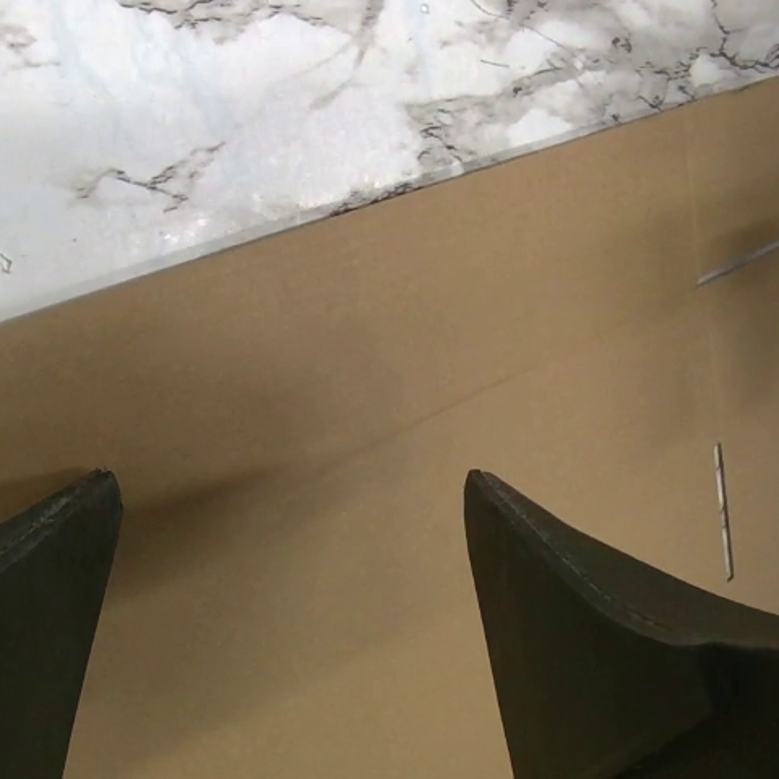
8 centimetres forward along the gripper axis — would that still leave it short of the cardboard at (476, 325)? (yes/no)
=> no
So if I just push forward from here, do I pass within 2 centimetres of the cardboard at (476, 325)? (yes/no)
=> no
